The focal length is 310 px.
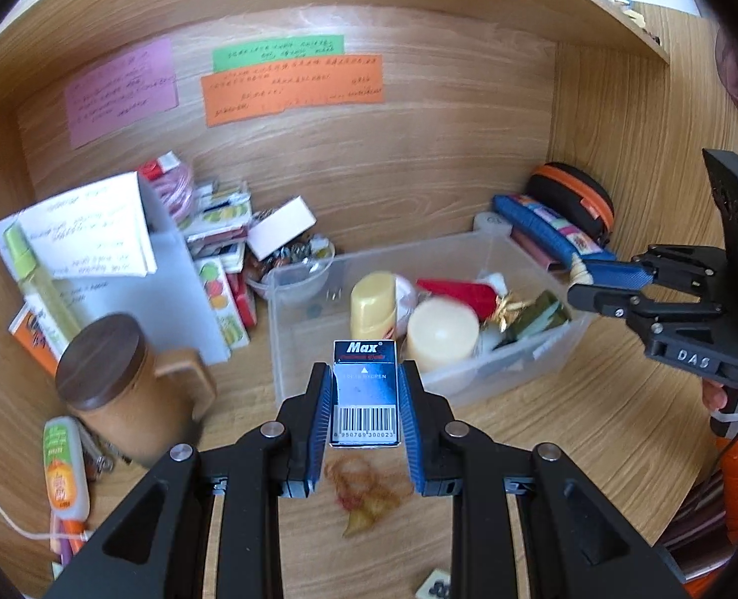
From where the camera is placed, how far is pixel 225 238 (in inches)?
9.82

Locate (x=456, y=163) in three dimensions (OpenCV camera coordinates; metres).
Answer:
(0.129, -0.199, 0.405)

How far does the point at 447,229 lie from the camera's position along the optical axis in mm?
468

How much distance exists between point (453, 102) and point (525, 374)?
0.349 m

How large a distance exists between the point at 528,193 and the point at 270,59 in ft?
1.421

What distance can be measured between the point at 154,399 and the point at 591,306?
29.6 centimetres

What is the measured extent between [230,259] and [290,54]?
23.2 cm

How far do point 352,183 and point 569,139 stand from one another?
14.74 inches

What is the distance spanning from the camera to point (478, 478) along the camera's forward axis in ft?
0.193

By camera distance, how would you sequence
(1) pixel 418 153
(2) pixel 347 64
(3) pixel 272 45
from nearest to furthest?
(3) pixel 272 45, (2) pixel 347 64, (1) pixel 418 153

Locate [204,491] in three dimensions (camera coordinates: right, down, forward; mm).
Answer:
(-44, 52, 62)

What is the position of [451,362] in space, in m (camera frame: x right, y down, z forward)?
(0.058, 0.044, 0.206)

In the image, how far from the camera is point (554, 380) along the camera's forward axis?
10.11 inches

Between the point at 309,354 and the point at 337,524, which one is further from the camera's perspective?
the point at 309,354

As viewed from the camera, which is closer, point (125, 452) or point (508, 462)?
point (508, 462)

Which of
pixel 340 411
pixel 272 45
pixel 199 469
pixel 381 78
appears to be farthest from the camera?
pixel 381 78

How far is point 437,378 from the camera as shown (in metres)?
0.187

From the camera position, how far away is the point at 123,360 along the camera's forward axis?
0.146 metres

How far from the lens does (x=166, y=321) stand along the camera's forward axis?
24.8cm

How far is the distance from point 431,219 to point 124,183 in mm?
401

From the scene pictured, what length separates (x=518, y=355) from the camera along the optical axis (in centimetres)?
20.6

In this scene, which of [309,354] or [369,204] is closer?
[309,354]

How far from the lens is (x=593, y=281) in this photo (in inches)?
6.89
